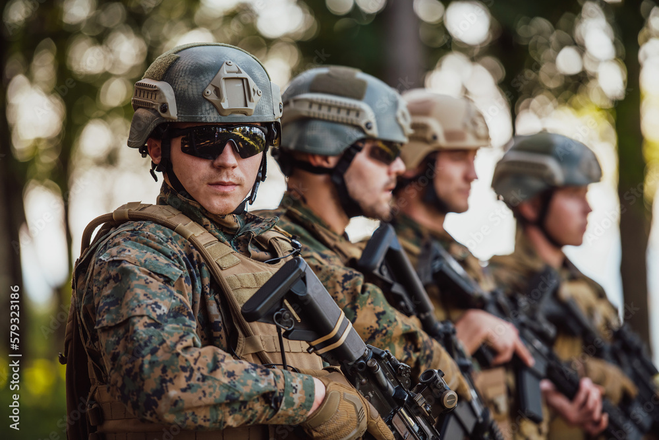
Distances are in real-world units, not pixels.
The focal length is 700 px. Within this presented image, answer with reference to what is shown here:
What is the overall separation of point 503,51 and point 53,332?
826 cm

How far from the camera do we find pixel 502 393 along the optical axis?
192 inches

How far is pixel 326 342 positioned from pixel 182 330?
59 cm

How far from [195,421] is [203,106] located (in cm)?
117

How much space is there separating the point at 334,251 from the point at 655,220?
1024cm

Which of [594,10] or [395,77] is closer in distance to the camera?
[395,77]

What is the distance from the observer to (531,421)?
17.3 feet

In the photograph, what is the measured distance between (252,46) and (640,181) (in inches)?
222

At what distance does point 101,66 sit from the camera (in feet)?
33.3

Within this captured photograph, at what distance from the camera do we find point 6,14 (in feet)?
28.1

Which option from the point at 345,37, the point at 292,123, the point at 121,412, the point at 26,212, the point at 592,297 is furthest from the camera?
the point at 26,212

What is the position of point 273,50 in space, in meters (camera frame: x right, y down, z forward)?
(-0.78, -2.37, 9.77)

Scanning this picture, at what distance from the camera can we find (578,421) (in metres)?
5.57

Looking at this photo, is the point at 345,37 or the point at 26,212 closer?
the point at 345,37

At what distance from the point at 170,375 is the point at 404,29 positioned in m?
6.33

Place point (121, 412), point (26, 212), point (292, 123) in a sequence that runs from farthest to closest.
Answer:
point (26, 212) > point (292, 123) > point (121, 412)

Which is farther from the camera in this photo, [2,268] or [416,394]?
[2,268]

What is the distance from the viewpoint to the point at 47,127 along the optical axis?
1069 cm

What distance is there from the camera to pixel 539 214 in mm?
6273

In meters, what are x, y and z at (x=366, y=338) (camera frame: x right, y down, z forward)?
(0.18, 0.57, 3.34)

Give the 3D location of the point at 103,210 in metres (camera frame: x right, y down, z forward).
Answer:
(-4.21, -0.17, 13.01)

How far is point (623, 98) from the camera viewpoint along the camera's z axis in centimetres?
962

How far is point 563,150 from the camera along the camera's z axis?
6.29 metres
